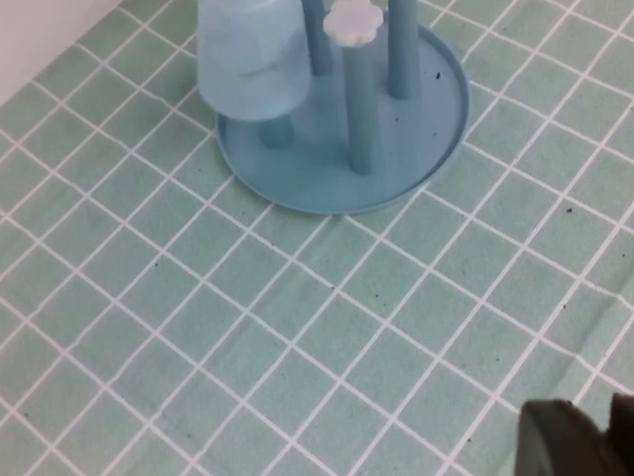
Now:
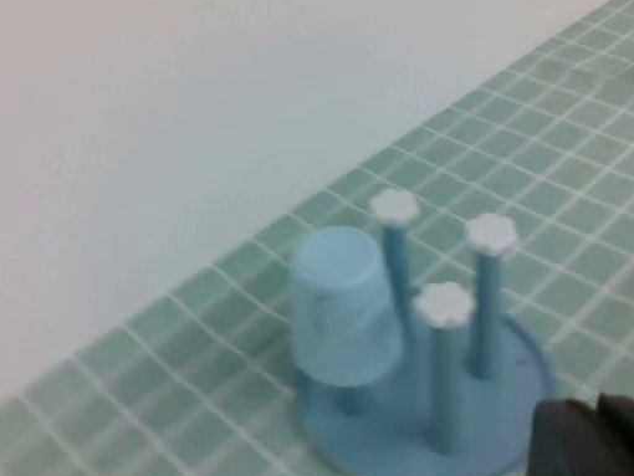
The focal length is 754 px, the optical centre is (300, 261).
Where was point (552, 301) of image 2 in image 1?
[471, 9]
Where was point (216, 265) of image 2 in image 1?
[123, 6]
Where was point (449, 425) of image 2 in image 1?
[366, 146]
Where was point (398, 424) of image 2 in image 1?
[320, 151]
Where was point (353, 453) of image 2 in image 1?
[278, 183]
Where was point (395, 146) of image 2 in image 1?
out of view
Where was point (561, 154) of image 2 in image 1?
out of view
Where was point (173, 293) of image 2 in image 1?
[81, 43]
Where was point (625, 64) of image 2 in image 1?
out of view
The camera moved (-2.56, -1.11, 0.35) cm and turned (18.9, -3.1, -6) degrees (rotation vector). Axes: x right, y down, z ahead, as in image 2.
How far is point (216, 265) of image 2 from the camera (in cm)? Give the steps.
Same point in image 1: (123, 6)
Lens distortion: small
Corrected for the turn = (123, 6) rotated by (-18.9, 3.1, 6) degrees = (188, 251)
Disparity in x = 188 - 216 = -28 px
Pixels from centre = 188 - 300 = -112 px
Depth = (focal length · move right - pixels from centre · move ahead) / disparity = (754 · (-2.56) - (-112) · 0.35) / (-28) = (-1930.24 - (-39.2)) / (-28) = -1891.04 / (-28) = 67.5 cm
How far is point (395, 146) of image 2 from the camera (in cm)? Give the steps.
Same point in image 1: out of view, so can't triangulate
Depth ≈ 77.0 cm
